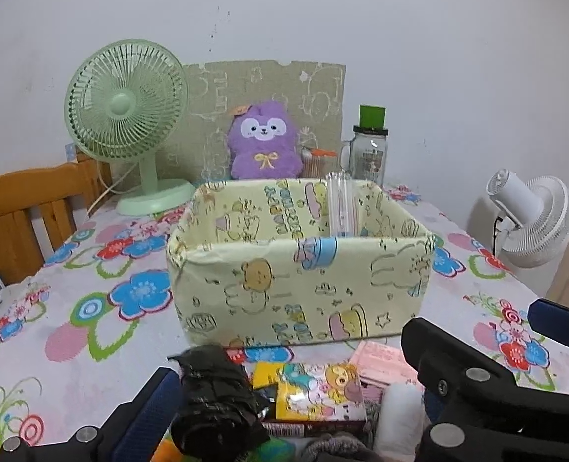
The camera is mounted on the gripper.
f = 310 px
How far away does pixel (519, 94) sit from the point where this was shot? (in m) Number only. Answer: 0.663
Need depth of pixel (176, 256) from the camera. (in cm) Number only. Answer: 18.7
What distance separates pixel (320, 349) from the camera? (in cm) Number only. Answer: 23.6
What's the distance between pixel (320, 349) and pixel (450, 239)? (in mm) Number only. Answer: 321
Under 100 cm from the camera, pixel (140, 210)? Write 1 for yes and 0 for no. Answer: 1
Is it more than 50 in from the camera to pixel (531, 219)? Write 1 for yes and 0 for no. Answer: 0
